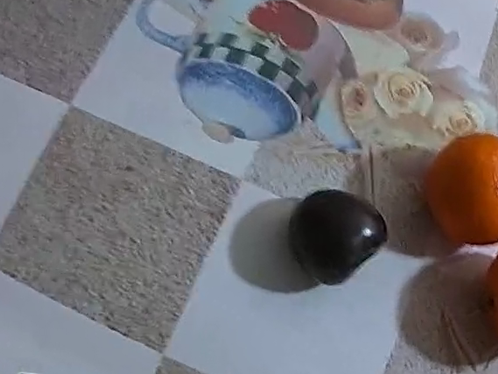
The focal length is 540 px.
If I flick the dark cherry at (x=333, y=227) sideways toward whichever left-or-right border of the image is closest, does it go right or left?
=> right
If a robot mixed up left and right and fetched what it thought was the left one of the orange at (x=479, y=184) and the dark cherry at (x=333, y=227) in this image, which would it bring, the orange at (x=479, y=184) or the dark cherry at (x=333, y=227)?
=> the orange
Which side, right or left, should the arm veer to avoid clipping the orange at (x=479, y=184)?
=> left
